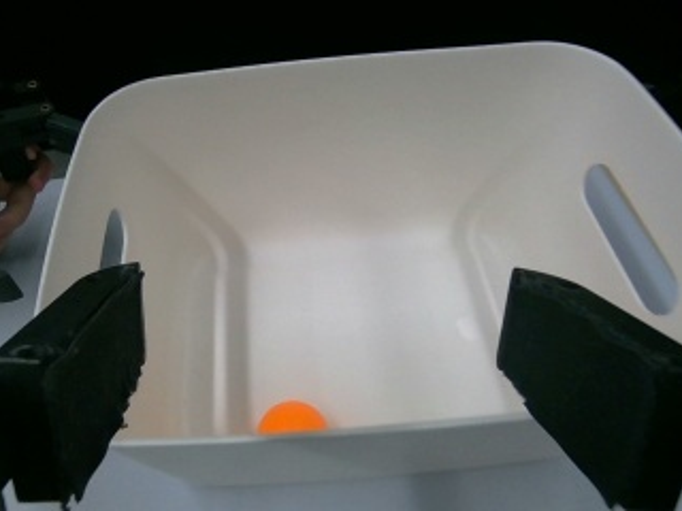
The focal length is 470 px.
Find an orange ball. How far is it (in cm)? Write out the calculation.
Position in the image: (290, 418)
Opposite edges: (261, 417), (325, 417)
Size in pixels = 325 − 261 = 64 px
True size ≈ 3.6 cm
Distance = focal length × true size ÷ size in pixels = 470 × 3.6 ÷ 64 = 26.4 cm
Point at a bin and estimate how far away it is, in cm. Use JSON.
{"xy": [359, 139], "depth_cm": 27.9}
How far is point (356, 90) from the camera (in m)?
0.251
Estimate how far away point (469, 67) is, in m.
0.240
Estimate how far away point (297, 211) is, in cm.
32.9
